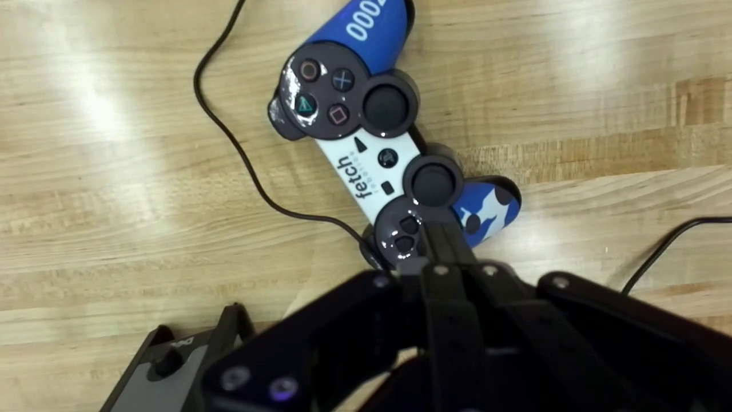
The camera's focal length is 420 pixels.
From this vantage point, how far off is the blue-and-black plastic game controller at (389, 155)? (Unit: centimetres) Just the number.
21.5
Estimate depth: the surface at (616, 72). (Unit: centimetres) Just the number.
24.5
For the log: distance between the surface at (522, 138) and the blue-and-black plastic game controller at (389, 155)? (Unit: centimetres) Just the number.
9.4
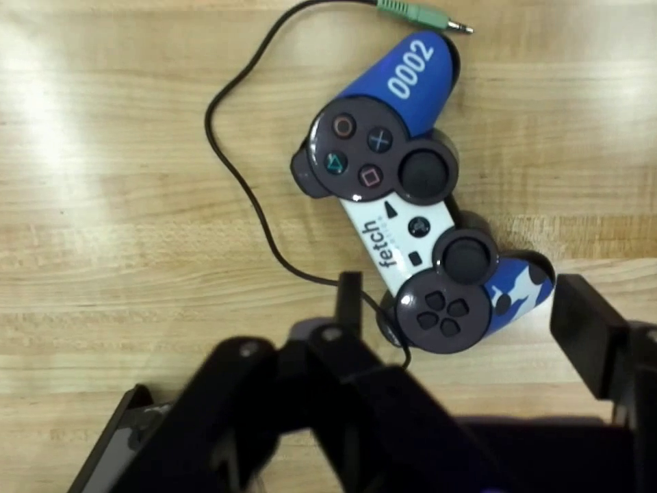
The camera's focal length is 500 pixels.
From this vantage point, how far off is the controller at (397, 226)? (Unit: centimetres) Just the number.
23.5
Estimate depth: the surface at (559, 213). (Unit: centimetres) Just the number.
27.0
For the log: distance between the surface at (107, 319) and the controller at (397, 226)? (Unit: centimetres) Just the number.
18.7
